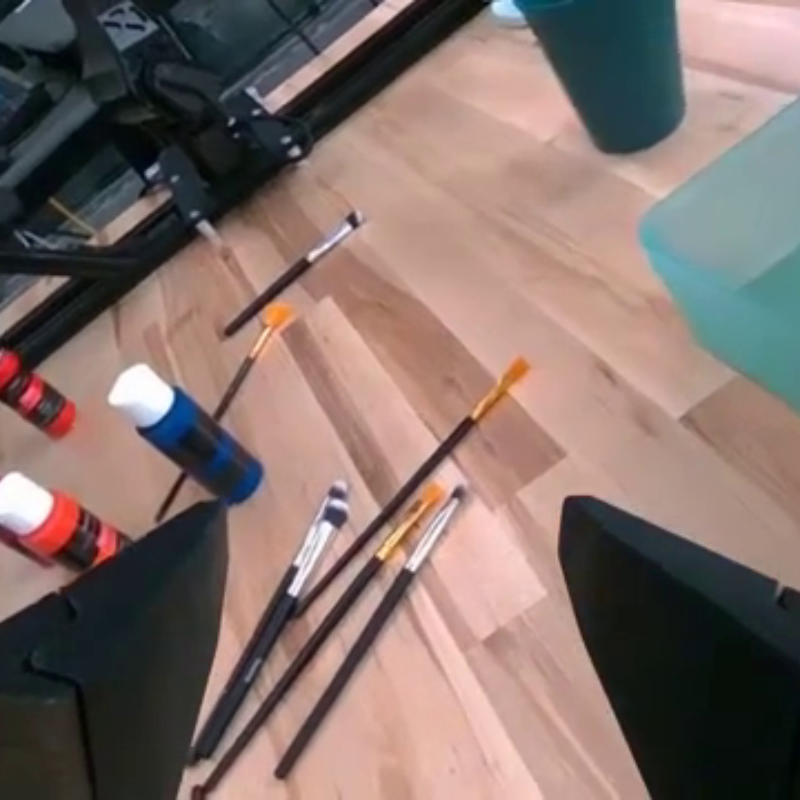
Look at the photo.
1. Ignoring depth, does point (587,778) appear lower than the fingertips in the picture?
Yes.
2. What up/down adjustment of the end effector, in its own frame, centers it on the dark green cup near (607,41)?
3.9 inches up.
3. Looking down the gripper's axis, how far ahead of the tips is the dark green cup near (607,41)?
12.5 inches.
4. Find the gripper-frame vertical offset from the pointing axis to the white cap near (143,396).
2.9 inches down.
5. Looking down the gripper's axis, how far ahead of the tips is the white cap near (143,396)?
9.9 inches.
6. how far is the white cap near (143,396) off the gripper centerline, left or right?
4.4 inches left.
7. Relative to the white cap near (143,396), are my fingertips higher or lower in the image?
Lower.
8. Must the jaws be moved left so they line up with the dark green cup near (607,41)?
No.
